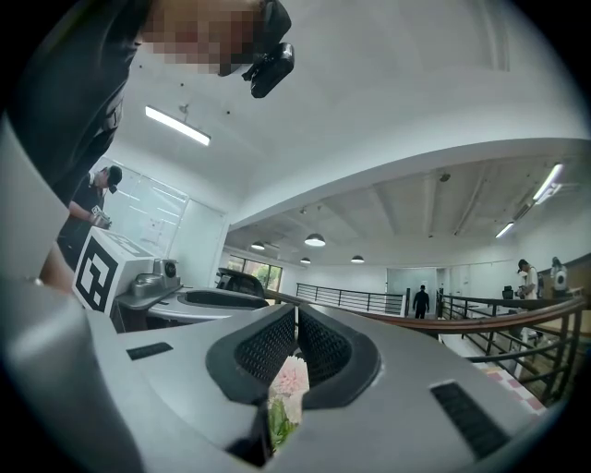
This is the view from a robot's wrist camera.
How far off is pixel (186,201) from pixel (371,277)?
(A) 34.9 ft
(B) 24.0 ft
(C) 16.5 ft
(B) 24.0 ft
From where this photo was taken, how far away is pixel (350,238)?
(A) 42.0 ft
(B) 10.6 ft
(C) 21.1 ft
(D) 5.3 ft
(C) 21.1 ft
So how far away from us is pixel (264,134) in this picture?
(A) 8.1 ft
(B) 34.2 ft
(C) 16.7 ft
(A) 8.1 ft
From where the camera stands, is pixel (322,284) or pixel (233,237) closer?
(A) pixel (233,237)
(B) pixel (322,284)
(A) pixel (233,237)
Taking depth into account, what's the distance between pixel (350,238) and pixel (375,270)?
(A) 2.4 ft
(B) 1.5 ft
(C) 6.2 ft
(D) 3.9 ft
(C) 6.2 ft
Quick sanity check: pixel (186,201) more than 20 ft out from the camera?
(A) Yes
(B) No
(B) No
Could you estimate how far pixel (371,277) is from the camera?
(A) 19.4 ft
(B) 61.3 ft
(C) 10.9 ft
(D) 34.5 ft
(A) 19.4 ft
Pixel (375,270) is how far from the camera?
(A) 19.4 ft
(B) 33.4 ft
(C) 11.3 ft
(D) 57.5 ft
(A) 19.4 ft
